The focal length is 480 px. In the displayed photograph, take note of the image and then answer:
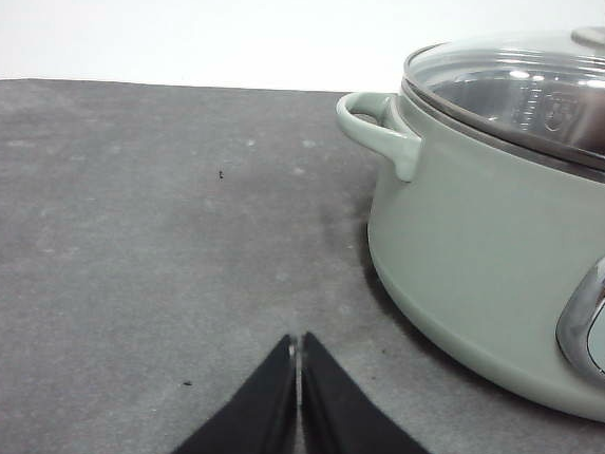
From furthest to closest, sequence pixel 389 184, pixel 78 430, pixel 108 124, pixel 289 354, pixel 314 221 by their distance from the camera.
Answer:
pixel 108 124
pixel 314 221
pixel 389 184
pixel 78 430
pixel 289 354

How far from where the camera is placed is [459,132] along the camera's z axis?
0.721 feet

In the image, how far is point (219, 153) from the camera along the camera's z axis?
51.4 centimetres

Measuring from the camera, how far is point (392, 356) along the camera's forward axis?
28.2 cm

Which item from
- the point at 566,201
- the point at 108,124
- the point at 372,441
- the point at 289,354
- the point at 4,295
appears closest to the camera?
the point at 372,441

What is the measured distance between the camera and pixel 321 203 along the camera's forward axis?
17.09 inches

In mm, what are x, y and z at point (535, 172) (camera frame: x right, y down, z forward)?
(94, -22, 194)

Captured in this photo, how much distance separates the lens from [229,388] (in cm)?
25.6

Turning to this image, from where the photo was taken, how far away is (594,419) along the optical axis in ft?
0.77

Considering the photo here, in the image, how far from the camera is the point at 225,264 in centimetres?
34.8

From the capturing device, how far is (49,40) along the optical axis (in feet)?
2.15

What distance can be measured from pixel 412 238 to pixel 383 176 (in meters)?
0.05

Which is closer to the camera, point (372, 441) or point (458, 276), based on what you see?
point (372, 441)

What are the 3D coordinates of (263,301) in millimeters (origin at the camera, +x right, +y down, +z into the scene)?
(-26, 49, 316)

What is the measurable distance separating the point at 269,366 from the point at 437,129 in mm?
164

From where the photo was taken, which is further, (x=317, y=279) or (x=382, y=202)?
(x=317, y=279)

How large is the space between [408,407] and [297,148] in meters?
0.34

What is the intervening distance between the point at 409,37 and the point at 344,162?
0.987 ft

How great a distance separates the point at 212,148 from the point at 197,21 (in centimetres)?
24.1

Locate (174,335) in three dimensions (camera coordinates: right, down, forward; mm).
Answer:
(-76, 65, 286)

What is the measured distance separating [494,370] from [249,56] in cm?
57.9

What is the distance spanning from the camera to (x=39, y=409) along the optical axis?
0.24 metres

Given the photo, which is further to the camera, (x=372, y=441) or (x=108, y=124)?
(x=108, y=124)
